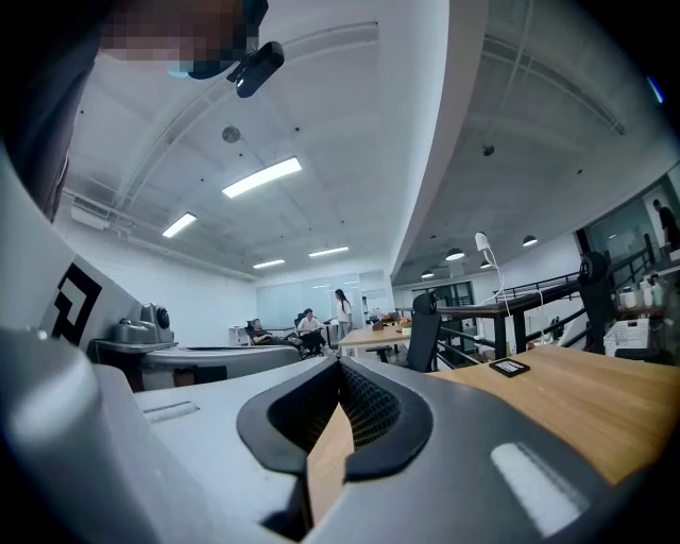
Is the point at (349, 262) more in the foreground than the point at (231, 206)?
[A] Yes [B] No
[B]
Depth to the point at (258, 334), please.
[A] 9.49 meters [B] 17.53 meters [C] 5.14 meters [D] 2.78 meters
[D]
how far away is the point at (389, 304) from the camera in this shot
[A] 8.27 meters [B] 4.77 meters [C] 14.34 meters [D] 24.87 meters
[B]
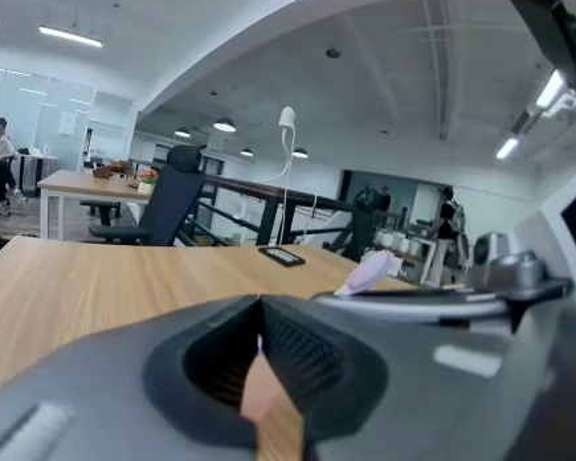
Is the point at (158, 202) more in the foreground than the point at (74, 164)?
[A] Yes [B] No
[A]
Depth to the point at (350, 70), please.
[A] 3.95 meters [B] 8.00 meters [C] 2.77 meters [D] 5.62 meters
[C]
how far away is the point at (239, 47) from the camera in this shot
[A] 0.67 meters [B] 1.17 meters
[B]
